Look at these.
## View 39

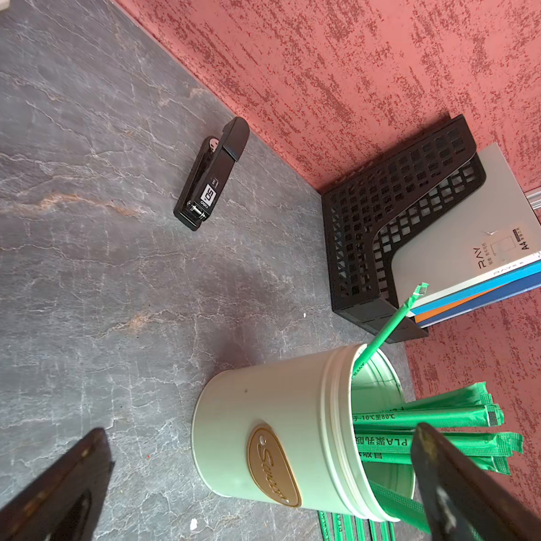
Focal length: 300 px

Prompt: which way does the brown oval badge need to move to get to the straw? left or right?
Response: right

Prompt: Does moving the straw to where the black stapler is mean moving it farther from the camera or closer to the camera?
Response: farther

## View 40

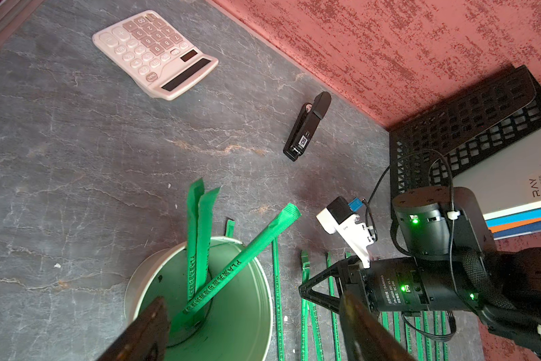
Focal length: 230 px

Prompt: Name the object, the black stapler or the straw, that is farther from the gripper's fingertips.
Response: the black stapler

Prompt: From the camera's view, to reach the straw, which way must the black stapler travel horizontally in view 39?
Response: right

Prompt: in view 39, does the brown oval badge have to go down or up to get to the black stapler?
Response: up

